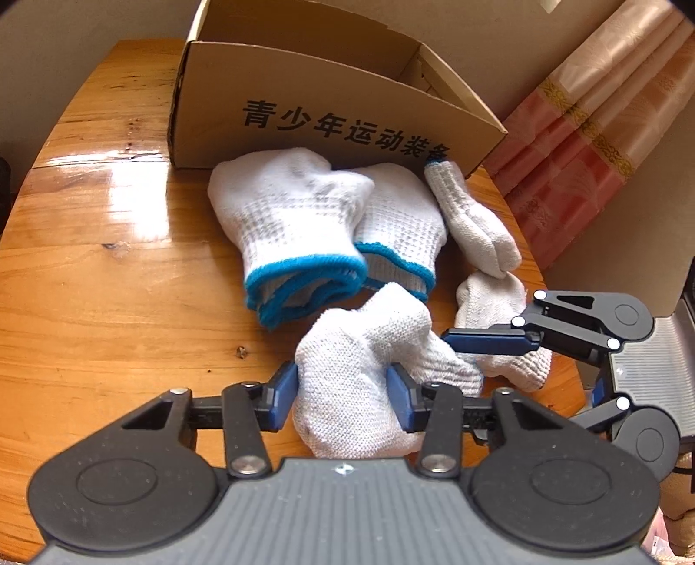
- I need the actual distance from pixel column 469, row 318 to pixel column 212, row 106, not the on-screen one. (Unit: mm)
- approximately 234 millimetres
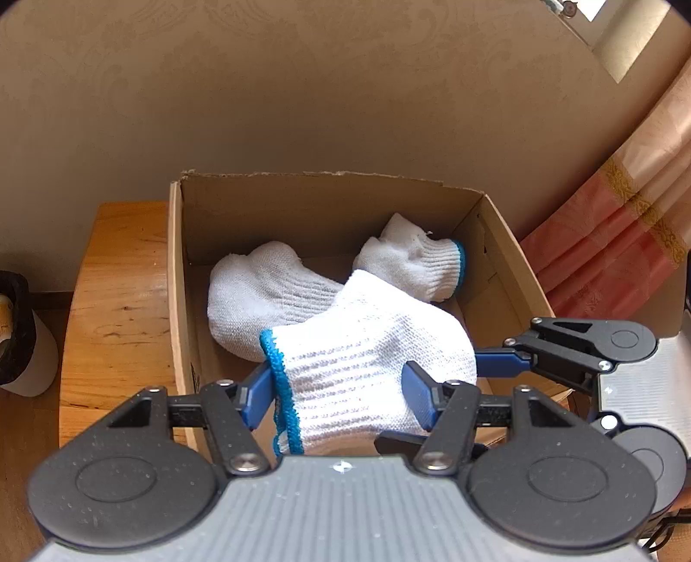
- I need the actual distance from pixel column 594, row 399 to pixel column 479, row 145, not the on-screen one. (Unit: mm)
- approximately 548 millimetres
